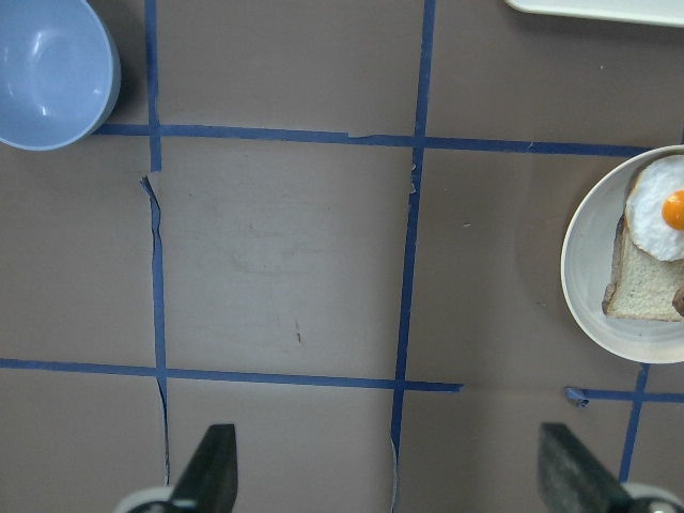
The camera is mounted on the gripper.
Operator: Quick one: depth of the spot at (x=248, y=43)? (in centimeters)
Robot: Looks like 43.9 cm.
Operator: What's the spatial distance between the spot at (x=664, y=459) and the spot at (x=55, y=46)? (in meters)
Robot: approx 0.718 m
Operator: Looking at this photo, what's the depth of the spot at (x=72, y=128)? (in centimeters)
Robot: Looks like 44.0 cm.
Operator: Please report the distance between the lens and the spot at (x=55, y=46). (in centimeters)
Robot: 43.7 cm from the camera.
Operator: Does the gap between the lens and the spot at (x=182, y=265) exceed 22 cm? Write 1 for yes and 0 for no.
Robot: 1
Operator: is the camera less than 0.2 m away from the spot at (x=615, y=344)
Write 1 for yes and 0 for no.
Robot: 0
